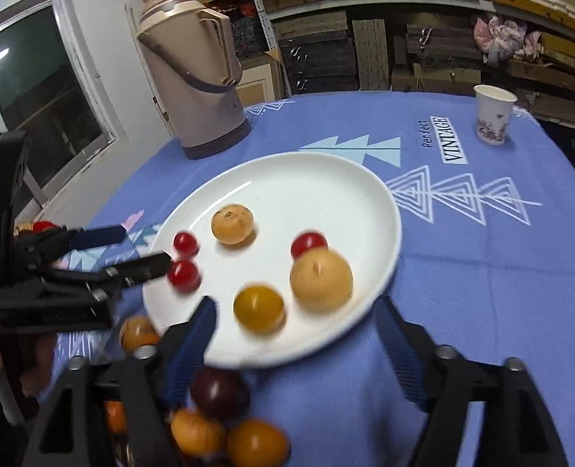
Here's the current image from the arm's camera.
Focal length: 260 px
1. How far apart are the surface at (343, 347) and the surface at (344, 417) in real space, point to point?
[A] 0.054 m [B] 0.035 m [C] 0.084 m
[A] 0.054 m
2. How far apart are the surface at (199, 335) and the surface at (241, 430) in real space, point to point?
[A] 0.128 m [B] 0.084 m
[B] 0.084 m
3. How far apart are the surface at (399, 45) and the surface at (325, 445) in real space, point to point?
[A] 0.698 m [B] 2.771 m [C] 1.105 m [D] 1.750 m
[D] 1.750 m
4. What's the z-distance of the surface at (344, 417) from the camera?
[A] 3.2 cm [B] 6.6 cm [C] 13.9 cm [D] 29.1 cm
[C] 13.9 cm
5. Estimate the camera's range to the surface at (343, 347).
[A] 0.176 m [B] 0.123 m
[A] 0.176 m
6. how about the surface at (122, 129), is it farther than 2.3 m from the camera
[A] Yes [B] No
[B] No
